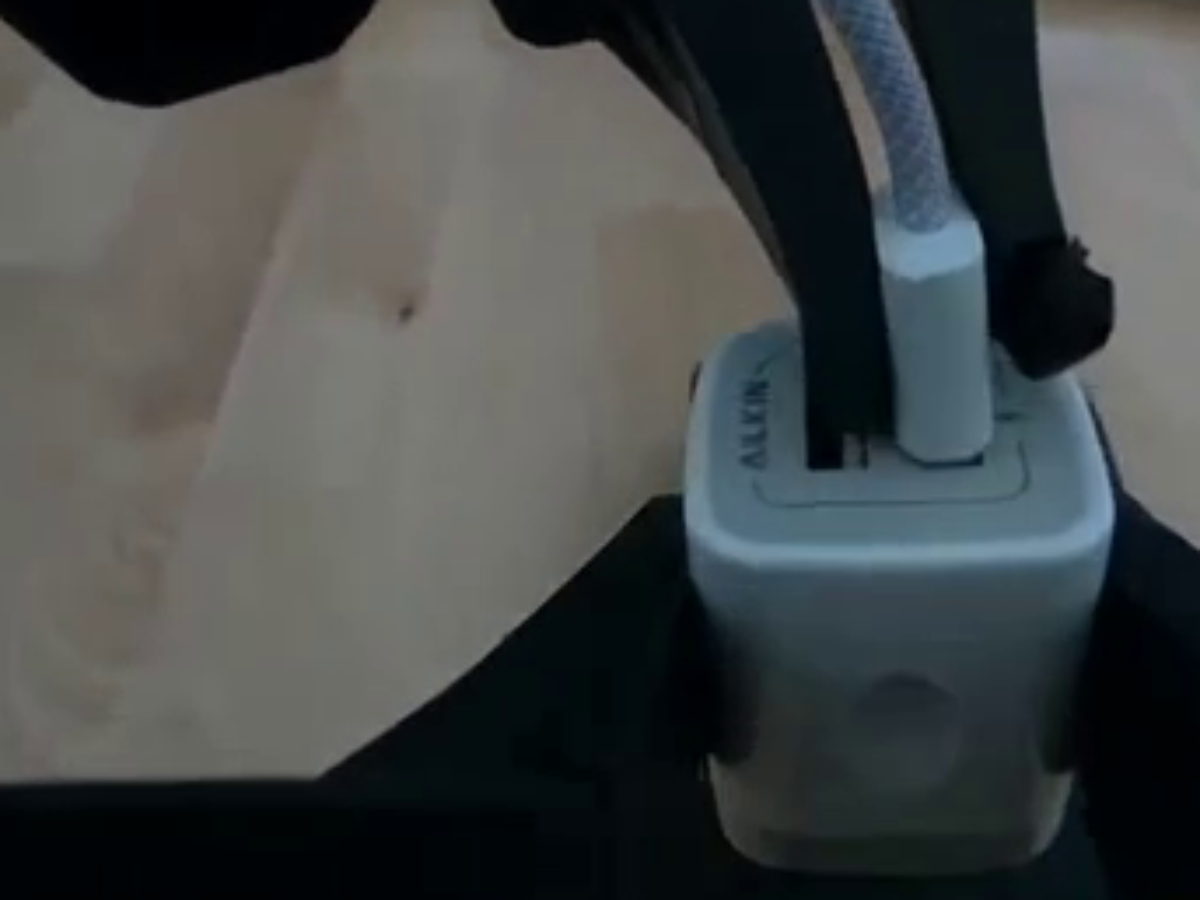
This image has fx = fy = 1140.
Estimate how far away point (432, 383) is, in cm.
28.0
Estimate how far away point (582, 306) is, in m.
0.308
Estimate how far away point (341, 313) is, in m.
0.292
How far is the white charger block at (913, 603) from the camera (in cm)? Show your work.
Real size ≈ 2.9 cm
Endpoints: (702, 595), (1090, 610)
Apparent size = √((1090 - 702)² + (610 - 595)²) = 388 px
Depth = focal length · real size / apparent size = 1140 · 2.9 / 388 = 8.5 cm
